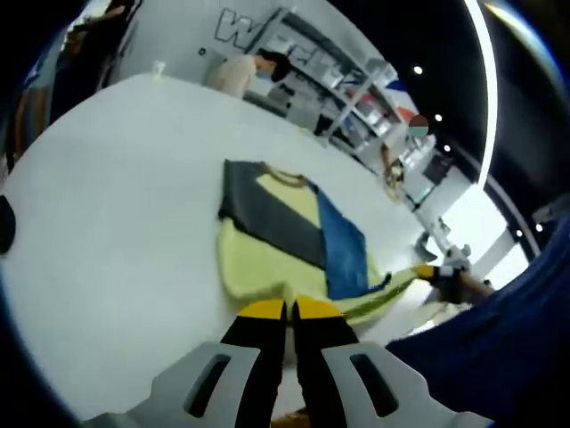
Q1. Say the depth of pixel column 450, row 234. Give it in m. Number only.
A1. 2.930

Q2. In this image, which is closer: pixel column 437, row 208 or pixel column 396, row 303?
A2. pixel column 396, row 303

Q3. What's the depth of pixel column 149, row 263 in this frame, in m? Number only.
A3. 0.154

Q4. I'm wondering how far pixel column 347, row 167 is from pixel column 450, row 234. Give it in m. Number only.
A4. 3.607

Q5. Pixel column 426, row 218 or pixel column 367, row 335: which one is farther away from the camera?
A5. pixel column 426, row 218

